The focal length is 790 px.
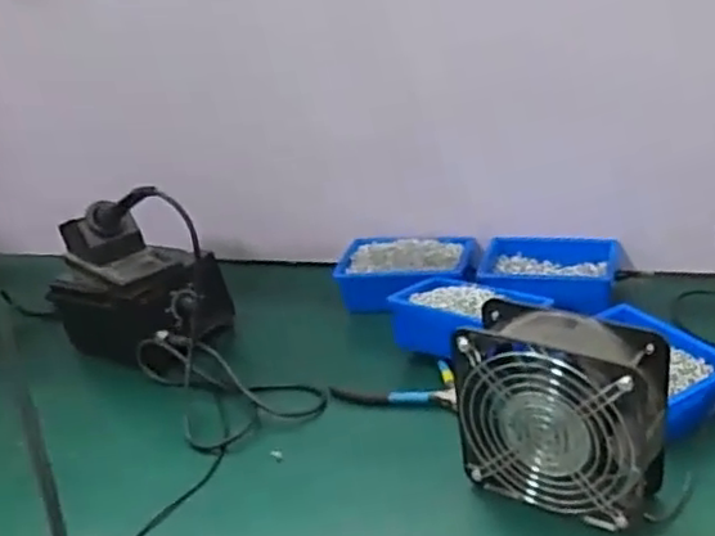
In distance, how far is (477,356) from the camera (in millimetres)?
564

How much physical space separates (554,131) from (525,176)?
6.3 cm

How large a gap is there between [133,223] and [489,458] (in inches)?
19.72

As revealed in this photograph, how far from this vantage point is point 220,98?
2.925ft

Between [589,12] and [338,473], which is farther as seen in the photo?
[589,12]

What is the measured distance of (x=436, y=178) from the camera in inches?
37.78

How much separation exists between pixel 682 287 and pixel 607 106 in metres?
0.233

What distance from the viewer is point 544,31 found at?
90.1 centimetres

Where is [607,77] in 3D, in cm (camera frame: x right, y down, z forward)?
(28.8, -21.8, 89.3)

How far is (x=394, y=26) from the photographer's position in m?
0.914

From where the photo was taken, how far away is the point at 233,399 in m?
0.801

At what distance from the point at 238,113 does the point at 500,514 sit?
1.724 ft

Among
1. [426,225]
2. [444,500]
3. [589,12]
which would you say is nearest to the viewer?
[444,500]

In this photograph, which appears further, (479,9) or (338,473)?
(479,9)

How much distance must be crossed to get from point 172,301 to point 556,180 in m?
0.458

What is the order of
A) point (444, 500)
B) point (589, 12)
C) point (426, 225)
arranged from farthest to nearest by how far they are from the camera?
point (426, 225)
point (589, 12)
point (444, 500)

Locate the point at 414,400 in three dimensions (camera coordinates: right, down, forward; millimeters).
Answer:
(56, 126, 745)

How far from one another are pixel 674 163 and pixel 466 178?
0.246m

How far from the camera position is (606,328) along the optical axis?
530 mm

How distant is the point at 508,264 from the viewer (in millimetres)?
922

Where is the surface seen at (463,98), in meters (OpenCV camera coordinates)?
(0.128, -0.197, 0.938)

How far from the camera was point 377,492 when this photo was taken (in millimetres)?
665

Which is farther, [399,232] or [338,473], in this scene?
[399,232]
